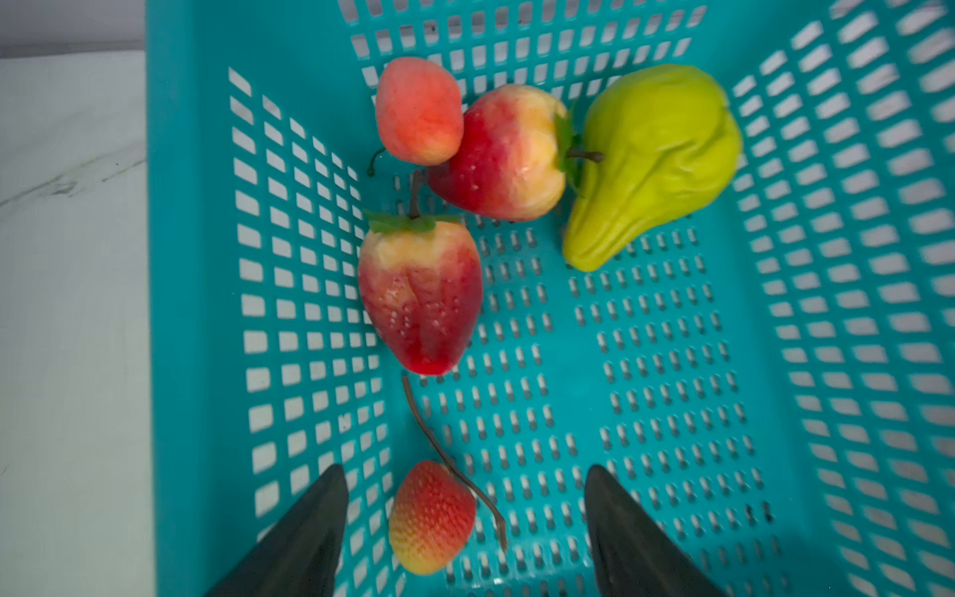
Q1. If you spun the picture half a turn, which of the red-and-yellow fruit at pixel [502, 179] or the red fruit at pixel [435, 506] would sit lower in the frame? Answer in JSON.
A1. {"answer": "the red-and-yellow fruit"}

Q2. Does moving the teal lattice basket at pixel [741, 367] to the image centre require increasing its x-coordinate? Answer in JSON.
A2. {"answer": "no"}

